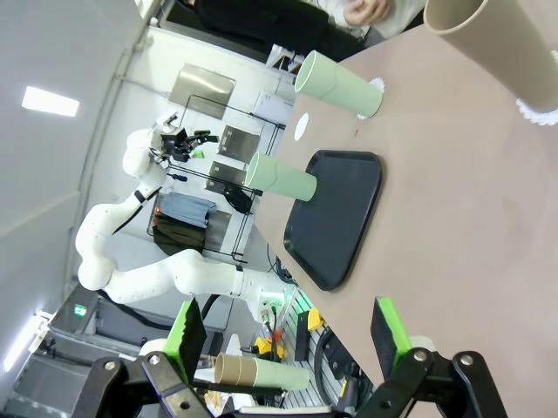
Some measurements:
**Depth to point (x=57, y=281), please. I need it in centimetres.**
Depth: 356.7 cm.

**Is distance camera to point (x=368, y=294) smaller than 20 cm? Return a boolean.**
False

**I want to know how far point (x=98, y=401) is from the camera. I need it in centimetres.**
7.2 cm.

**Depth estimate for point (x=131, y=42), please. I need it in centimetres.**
Around 333.5 cm.

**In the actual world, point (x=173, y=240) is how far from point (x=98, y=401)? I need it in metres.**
They're about 4.206 m apart.

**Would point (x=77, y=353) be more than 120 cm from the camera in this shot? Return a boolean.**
True

